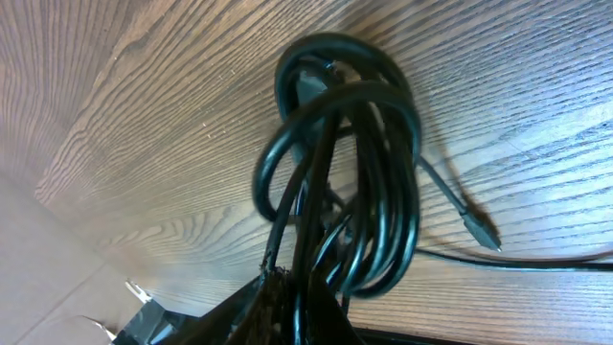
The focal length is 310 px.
From the camera, how far is the spot at (x=26, y=144)? Reply in plain English. 0.484 m.
Depth estimate for the spot at (x=115, y=297), please. Reply in plain English. The spot at (x=115, y=297) sits about 0.779 m away.
By how much does the camera's distance to the spot at (x=477, y=304) exceed its distance to the spot at (x=358, y=18)? Reply in plain English. Just about 0.093 m.
How far is the spot at (x=416, y=83) from where the picture was taken? Reply in plain English. The camera is 0.152 m from the spot at (x=416, y=83).
Give me the depth of the spot at (x=413, y=231). Reply in plain English. The depth is 0.123 m.
